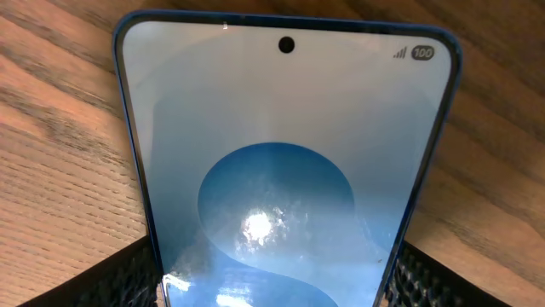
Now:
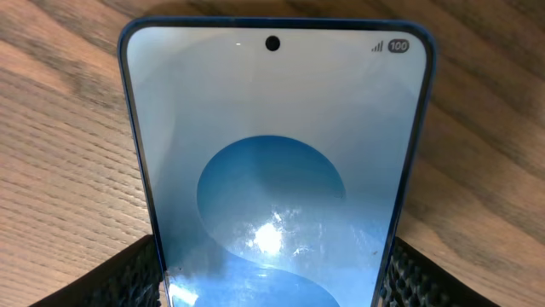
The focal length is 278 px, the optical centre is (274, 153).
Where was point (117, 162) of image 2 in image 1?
[97, 199]
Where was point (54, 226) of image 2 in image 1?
[39, 255]
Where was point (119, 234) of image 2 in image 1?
hidden
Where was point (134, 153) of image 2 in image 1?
[113, 191]
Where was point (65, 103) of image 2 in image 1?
[41, 146]
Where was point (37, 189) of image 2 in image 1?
[19, 223]
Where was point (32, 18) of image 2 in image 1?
[0, 67]
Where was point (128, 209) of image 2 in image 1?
[110, 241]
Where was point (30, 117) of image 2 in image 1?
[6, 158]
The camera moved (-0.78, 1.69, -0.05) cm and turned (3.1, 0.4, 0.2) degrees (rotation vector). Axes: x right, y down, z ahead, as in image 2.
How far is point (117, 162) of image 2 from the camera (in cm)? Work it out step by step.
In image 1: (97, 199)
Lens distortion: small
Corrected for the turn = (97, 199) rotated by (-3.1, -0.4, -0.2) degrees = (93, 215)
Shift in y = 215 − 162 = 53 px
Pixels from centre = 215 − 153 = 62 px
Depth = (focal length × move down − pixels from centre × move ahead) ÷ shift = (278 × 1.69 − 62 × (-0.05)) ÷ 53 = (469.82 − (-3.1)) ÷ 53 = 472.92 ÷ 53 = 8.9 cm
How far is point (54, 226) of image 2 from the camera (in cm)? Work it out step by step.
In image 1: (39, 255)
Lens distortion: small
Corrected for the turn = (39, 255) rotated by (-3.1, -0.4, -0.2) degrees = (31, 274)
Shift in y = 274 − 226 = 48 px
Pixels from centre = 274 − 153 = 121 px
Depth = (focal length × move down − pixels from centre × move ahead) ÷ shift = (278 × 1.69 − 121 × (-0.05)) ÷ 48 = (469.82 − (-6.05)) ÷ 48 = 475.87 ÷ 48 = 9.9 cm
